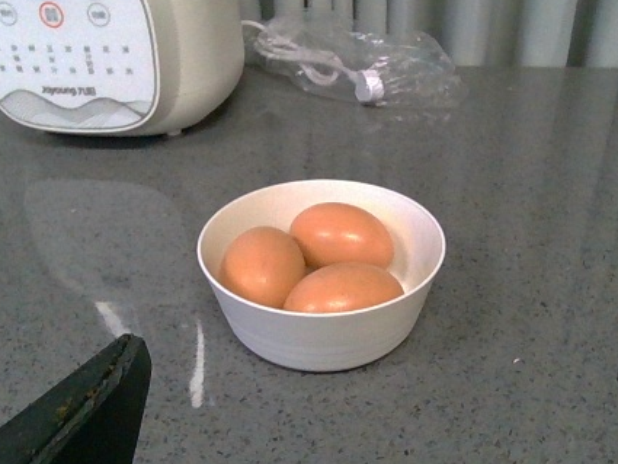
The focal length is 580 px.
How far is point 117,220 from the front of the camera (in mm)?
390

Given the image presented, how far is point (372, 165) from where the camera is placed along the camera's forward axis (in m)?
0.455

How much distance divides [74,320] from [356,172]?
0.232m

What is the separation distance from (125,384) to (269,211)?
0.735 feet

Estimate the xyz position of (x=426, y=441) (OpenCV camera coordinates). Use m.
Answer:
(0.047, 0.084, 0.231)

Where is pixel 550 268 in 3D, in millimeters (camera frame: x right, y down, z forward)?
(139, 21, 330)

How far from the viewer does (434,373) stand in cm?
26.2

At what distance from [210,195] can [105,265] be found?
0.323 feet

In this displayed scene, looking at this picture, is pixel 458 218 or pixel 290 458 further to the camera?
pixel 458 218

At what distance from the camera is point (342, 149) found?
48.5 cm

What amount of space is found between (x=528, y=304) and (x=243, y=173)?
0.235 m

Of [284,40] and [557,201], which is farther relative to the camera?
[284,40]

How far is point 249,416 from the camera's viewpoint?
0.245 meters

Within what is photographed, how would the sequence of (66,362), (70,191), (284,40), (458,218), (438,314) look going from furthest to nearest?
1. (284,40)
2. (70,191)
3. (458,218)
4. (438,314)
5. (66,362)

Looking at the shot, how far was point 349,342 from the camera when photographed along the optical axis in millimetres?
243

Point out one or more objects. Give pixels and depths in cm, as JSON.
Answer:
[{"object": "white bowl", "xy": [323, 333], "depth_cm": 23.6}]

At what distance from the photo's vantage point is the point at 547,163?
450mm

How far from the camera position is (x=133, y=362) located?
0.095m
